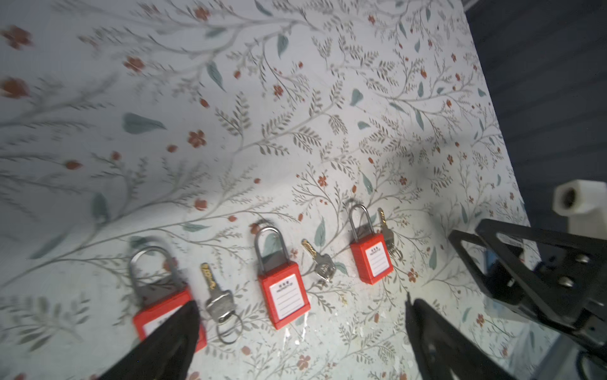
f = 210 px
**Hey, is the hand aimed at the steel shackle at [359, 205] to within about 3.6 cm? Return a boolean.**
false

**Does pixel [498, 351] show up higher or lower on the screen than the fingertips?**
lower

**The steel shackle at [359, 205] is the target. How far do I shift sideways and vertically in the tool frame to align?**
7 cm right, 5 cm down

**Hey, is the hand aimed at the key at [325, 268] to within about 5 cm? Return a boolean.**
false

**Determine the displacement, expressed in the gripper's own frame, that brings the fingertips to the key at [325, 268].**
3 cm right, 10 cm down, 12 cm forward

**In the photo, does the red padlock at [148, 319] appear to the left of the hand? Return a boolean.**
true

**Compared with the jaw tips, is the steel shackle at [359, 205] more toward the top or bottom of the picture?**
top

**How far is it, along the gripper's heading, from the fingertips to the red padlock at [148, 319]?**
4 cm

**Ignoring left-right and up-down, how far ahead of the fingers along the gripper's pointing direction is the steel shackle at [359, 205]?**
17 cm

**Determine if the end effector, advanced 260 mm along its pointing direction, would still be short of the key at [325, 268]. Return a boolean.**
false

